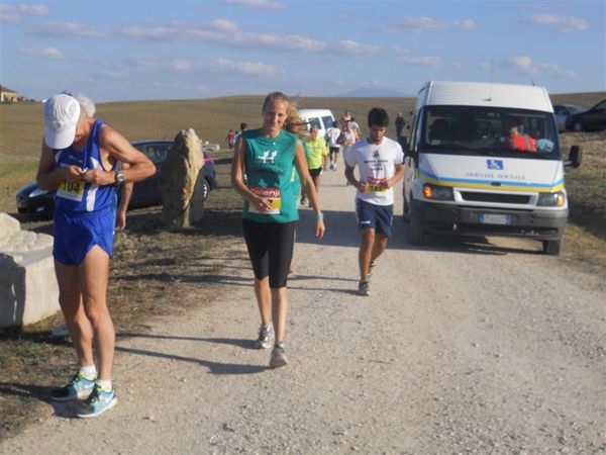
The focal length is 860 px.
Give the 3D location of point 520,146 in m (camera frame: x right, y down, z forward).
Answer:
(3.21, -1.20, 12.73)

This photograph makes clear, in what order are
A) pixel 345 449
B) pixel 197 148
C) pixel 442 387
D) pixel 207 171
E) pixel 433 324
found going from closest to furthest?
1. pixel 345 449
2. pixel 442 387
3. pixel 433 324
4. pixel 197 148
5. pixel 207 171

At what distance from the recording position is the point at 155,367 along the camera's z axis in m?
6.49

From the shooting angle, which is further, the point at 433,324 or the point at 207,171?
the point at 207,171

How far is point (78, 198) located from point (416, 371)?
112 inches

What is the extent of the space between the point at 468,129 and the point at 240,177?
23.5 feet

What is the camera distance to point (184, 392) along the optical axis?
19.5 ft

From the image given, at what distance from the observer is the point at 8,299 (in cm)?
729

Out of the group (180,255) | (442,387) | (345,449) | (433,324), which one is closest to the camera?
(345,449)

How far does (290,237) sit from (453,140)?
690 cm

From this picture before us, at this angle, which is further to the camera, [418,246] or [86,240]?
[418,246]

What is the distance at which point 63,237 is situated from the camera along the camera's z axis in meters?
5.42

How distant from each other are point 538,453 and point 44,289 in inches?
183

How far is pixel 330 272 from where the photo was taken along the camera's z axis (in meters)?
10.5

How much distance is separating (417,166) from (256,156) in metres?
6.61

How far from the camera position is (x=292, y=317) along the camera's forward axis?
8180 millimetres

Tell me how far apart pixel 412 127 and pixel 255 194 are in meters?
8.34

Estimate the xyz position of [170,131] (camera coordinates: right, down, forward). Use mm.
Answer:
(-9723, -6987, 63250)

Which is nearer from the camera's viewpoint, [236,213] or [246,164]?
[246,164]

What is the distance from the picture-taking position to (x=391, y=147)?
9.27m

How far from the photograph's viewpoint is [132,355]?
6.78m

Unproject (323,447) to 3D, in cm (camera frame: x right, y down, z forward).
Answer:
(12, 128, 504)

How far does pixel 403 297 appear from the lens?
919cm
